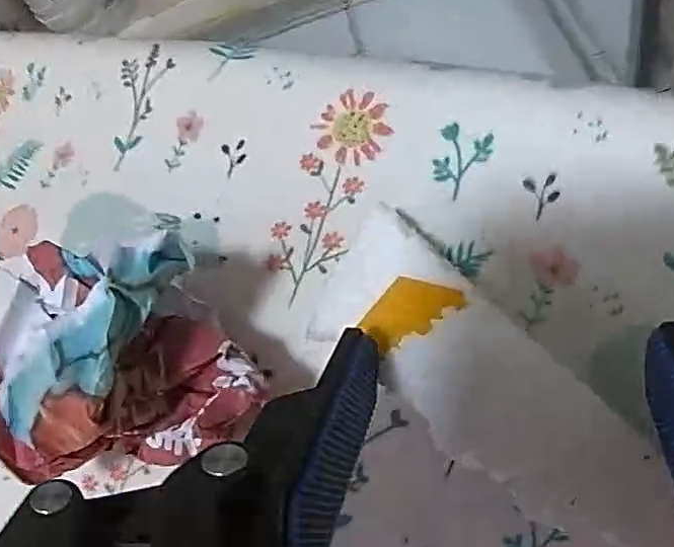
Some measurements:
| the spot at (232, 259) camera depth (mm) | 172 |
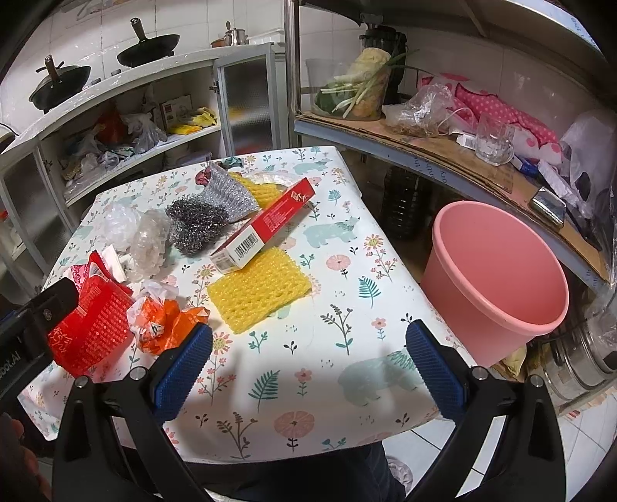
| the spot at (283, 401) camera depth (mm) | 132 |
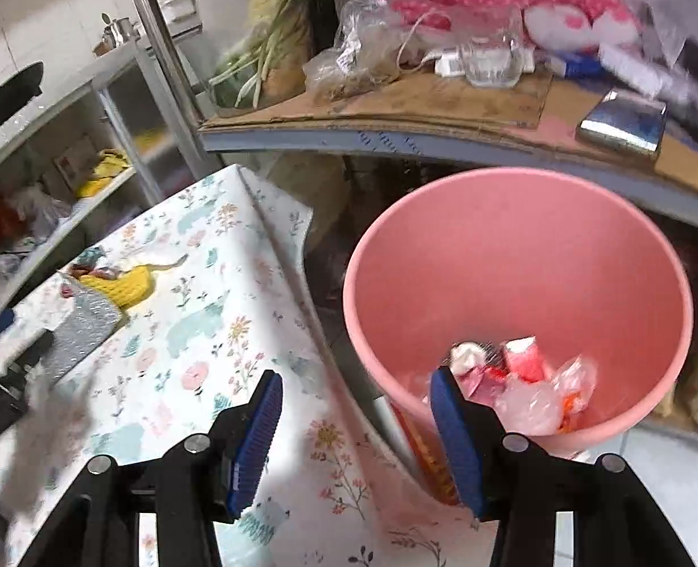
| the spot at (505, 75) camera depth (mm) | 297 |
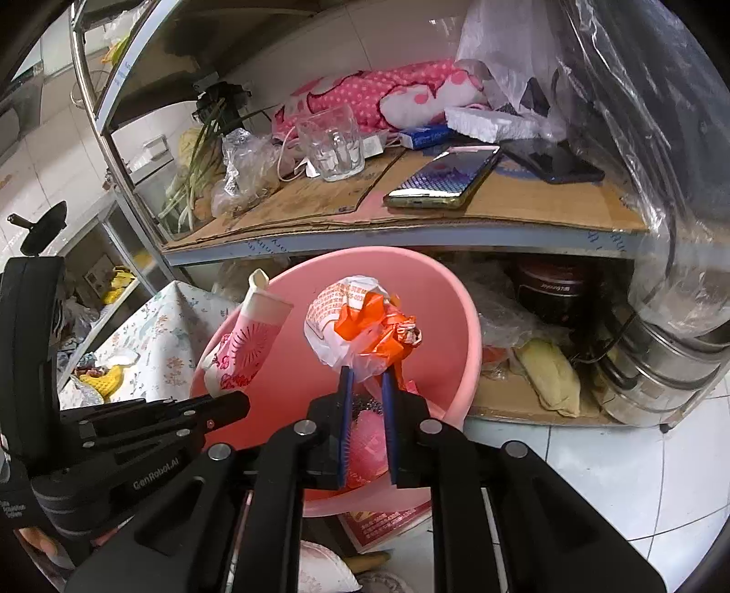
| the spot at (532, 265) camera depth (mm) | 448 |
